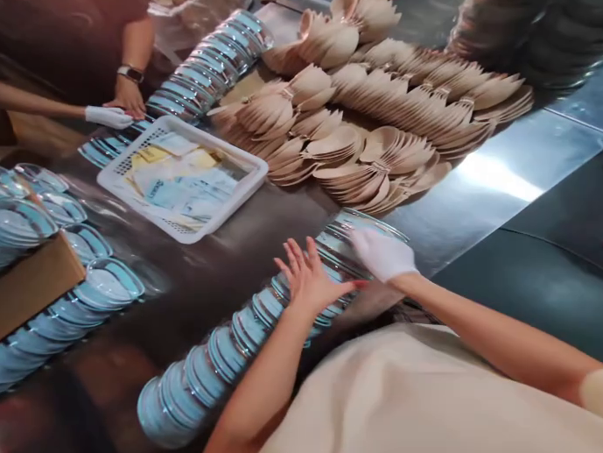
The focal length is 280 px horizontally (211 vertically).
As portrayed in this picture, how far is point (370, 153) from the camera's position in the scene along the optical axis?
2.172 ft

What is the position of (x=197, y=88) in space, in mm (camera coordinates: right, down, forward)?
(-306, -536, 765)

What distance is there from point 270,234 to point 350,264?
265 millimetres

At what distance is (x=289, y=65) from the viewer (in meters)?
0.709

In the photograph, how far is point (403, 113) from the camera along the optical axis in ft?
1.997

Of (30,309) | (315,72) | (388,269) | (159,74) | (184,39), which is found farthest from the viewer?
(184,39)

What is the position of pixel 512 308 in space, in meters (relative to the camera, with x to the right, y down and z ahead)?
(1.060, 0.543, 1.481)

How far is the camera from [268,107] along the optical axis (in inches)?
22.53

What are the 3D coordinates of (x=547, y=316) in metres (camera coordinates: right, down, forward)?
(1.193, 0.573, 1.439)

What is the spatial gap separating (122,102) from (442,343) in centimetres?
102.4

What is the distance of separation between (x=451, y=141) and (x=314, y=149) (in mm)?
305

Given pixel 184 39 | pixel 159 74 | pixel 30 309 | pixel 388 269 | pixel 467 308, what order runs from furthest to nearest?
pixel 184 39 > pixel 159 74 > pixel 30 309 > pixel 388 269 > pixel 467 308

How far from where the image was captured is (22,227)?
69.1 centimetres

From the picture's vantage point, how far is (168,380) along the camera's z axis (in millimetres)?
573

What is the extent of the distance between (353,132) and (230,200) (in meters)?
0.359

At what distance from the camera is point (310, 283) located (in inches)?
19.30

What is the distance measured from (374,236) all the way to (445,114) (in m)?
0.397

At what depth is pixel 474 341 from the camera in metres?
0.367

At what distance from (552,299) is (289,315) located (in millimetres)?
1495

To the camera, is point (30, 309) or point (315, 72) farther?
point (30, 309)

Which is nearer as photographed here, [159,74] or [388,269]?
[388,269]

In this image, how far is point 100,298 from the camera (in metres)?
0.695
